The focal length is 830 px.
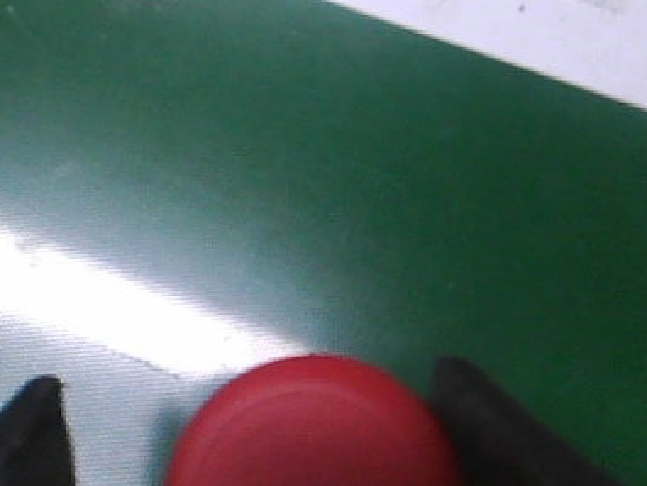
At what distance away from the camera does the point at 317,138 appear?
0.642 ft

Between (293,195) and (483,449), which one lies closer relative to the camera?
(483,449)

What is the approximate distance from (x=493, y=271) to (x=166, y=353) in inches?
2.94

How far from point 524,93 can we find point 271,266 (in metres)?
0.072

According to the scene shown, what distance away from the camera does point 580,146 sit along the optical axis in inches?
7.80

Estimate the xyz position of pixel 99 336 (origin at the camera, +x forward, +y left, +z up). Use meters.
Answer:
(0.183, 0.050, -0.021)

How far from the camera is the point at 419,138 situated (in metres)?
0.197

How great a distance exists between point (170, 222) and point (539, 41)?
15.1cm

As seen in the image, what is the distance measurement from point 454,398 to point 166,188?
106mm

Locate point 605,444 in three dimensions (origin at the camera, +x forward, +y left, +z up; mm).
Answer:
(184, -58, -42)

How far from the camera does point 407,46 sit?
202 millimetres

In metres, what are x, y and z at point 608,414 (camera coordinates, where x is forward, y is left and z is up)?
(0.186, -0.059, -0.036)

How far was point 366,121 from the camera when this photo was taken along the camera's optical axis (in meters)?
0.197

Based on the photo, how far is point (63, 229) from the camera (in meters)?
0.188

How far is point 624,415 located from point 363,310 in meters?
0.058

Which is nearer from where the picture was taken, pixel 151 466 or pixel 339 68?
pixel 151 466

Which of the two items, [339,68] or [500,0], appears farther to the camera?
[500,0]

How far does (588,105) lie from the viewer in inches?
7.89

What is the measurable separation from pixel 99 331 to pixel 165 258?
0.072 feet

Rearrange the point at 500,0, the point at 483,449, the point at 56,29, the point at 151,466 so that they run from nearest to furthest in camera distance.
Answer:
the point at 483,449, the point at 151,466, the point at 56,29, the point at 500,0

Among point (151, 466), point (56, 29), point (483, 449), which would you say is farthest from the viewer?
point (56, 29)

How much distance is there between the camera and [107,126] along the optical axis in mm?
194

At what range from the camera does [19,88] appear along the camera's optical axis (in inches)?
7.67
